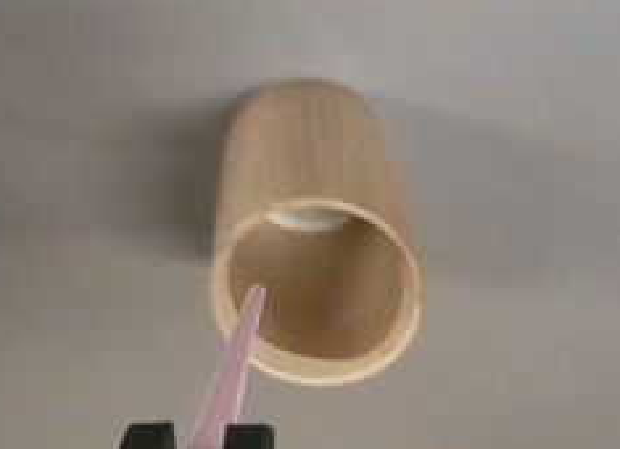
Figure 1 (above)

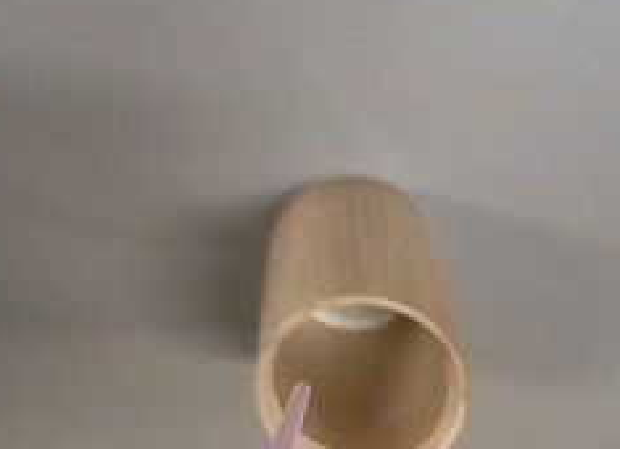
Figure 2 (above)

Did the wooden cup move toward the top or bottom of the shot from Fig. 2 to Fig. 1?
top
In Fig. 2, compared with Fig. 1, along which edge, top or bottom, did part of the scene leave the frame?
bottom
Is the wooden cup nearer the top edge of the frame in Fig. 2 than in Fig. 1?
no
